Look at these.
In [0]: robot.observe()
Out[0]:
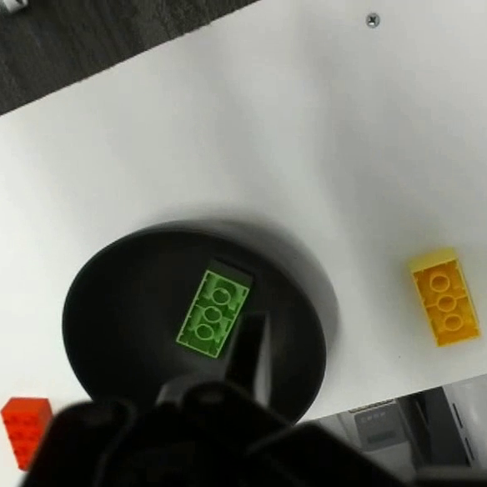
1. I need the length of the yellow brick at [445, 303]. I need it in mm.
67 millimetres
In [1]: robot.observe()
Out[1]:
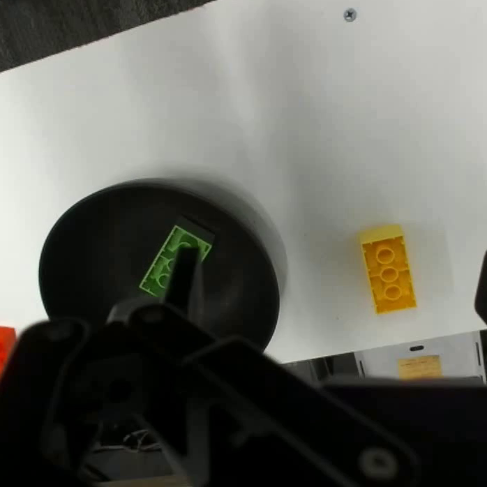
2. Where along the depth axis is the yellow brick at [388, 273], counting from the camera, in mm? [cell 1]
394 millimetres
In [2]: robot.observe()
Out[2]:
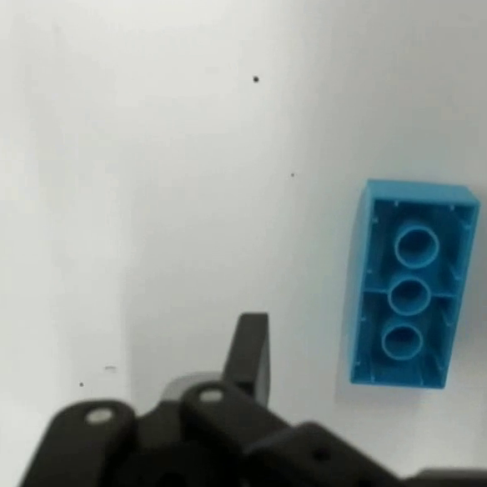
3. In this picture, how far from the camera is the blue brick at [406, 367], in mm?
209 millimetres
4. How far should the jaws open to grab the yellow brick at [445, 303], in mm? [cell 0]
33 millimetres
